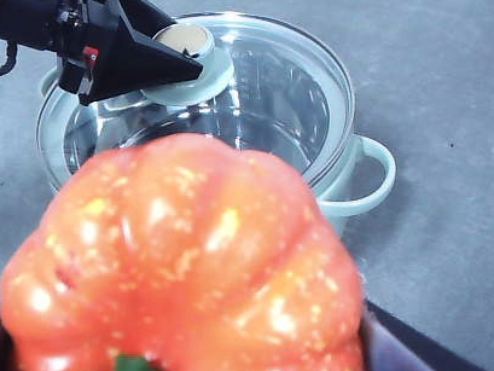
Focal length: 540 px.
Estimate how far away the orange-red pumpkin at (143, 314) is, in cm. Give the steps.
True span ≈ 6.5 cm
Edges: (1, 314), (361, 314)
Apparent span = 361 − 1 = 360 px
Depth = focal length × true span ÷ apparent span = 540 × 6.5 ÷ 360 = 9.8 cm
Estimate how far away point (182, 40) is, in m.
0.38
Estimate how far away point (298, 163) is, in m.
0.48
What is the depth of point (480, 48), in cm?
62.2
